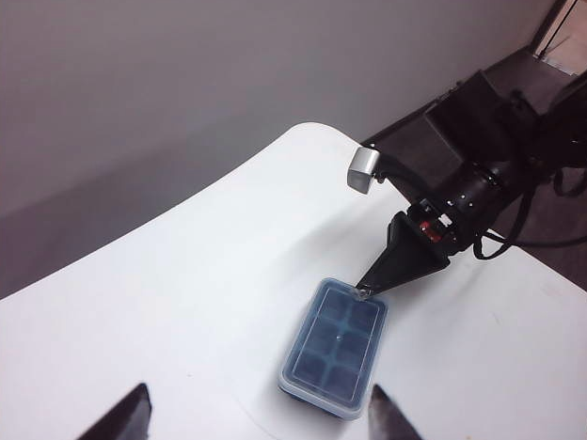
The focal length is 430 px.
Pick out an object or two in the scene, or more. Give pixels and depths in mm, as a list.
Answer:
- lid (336, 340): 346 mm

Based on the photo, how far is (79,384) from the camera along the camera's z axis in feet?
1.036

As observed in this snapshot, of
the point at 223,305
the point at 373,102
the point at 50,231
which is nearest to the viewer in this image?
the point at 223,305

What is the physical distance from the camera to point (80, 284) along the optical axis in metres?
0.370

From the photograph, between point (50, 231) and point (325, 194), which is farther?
point (50, 231)

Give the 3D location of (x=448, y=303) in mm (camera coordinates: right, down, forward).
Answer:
(161, 86, 442)

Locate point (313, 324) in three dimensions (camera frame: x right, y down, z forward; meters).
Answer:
(0.017, 0.087, 0.352)

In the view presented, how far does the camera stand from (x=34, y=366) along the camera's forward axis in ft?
1.042

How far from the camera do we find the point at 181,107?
803mm

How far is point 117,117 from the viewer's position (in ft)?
2.329

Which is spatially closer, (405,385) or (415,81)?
(405,385)

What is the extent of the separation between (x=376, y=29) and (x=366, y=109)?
0.312 m

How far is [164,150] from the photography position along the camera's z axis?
84.3 centimetres

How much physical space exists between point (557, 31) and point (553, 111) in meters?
2.710

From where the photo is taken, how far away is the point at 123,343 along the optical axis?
34.2 cm

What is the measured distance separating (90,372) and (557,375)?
416mm

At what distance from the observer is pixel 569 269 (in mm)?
1457

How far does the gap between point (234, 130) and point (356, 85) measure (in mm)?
488
